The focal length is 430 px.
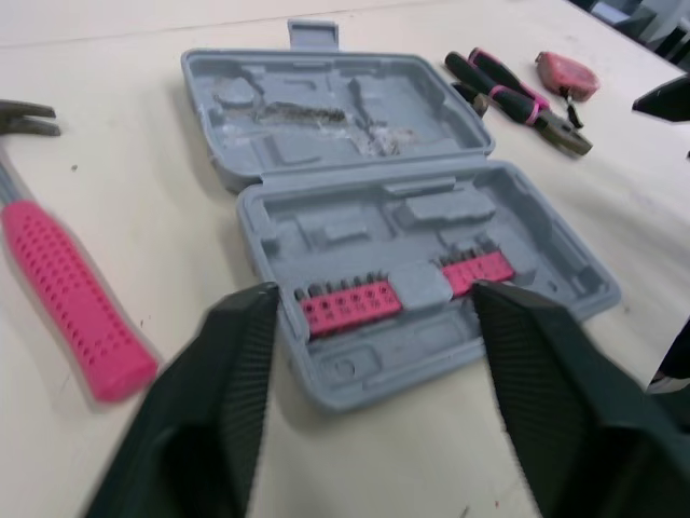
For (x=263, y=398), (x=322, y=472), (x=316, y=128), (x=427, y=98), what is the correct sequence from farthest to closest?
(x=427, y=98) → (x=316, y=128) → (x=322, y=472) → (x=263, y=398)

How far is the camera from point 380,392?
0.175m

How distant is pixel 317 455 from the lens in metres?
0.172

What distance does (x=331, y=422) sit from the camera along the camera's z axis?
18.0cm

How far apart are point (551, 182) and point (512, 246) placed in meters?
0.114

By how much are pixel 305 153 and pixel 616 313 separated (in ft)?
0.716

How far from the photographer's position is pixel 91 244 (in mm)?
208

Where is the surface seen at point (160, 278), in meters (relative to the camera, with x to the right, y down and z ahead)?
(-0.085, 0.010, 0.205)

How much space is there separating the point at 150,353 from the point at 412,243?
0.146m

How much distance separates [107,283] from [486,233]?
0.208 metres

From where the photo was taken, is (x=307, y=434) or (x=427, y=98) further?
(x=427, y=98)

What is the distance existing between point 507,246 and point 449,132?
114 millimetres

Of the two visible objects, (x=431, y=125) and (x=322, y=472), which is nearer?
(x=322, y=472)

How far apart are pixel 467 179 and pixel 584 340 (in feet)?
0.765

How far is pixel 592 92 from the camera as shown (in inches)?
17.20

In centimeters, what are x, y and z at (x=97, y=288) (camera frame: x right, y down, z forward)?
(-10.2, 1.3, 18.1)

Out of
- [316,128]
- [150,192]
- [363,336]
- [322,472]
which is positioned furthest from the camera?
[316,128]

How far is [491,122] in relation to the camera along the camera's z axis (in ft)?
1.207

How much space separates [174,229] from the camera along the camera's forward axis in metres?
0.223

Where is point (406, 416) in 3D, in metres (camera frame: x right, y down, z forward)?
(0.031, 0.070, 0.188)

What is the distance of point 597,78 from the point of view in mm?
488

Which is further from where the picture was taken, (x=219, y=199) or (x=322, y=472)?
(x=219, y=199)

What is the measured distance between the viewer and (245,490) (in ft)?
0.239
